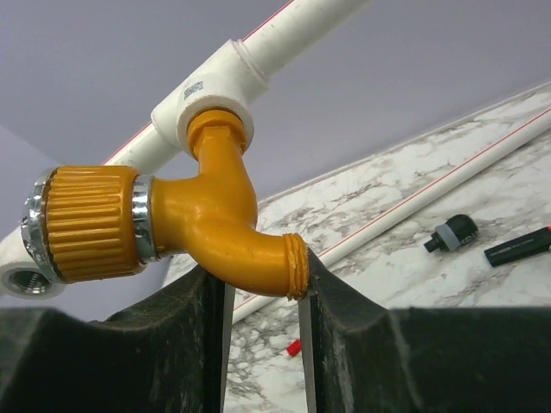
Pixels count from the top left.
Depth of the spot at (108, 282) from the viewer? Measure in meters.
It's roughly 0.799 m from the lens.
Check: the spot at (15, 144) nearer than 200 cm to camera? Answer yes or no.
Yes.
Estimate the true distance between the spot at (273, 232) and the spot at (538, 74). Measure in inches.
Around 20.8 in, point to point.
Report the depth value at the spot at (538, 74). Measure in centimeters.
It's 52.8 cm away.
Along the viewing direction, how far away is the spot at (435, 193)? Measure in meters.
Close to 0.514 m.
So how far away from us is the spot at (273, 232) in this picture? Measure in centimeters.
Roughly 71.2 cm.
